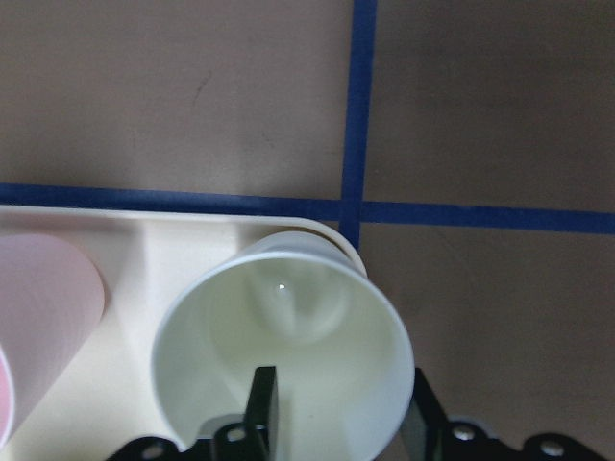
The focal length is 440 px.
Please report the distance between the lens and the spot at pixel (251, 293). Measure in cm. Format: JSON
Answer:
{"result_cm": 20.5}
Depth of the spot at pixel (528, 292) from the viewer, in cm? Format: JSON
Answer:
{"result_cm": 21.3}
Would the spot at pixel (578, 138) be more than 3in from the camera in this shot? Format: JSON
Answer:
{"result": true}
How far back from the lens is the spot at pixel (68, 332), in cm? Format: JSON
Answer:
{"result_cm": 17.5}
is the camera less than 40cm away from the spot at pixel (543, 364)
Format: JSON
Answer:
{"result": true}
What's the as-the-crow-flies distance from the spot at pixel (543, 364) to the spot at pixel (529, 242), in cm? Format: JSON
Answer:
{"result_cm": 6.3}
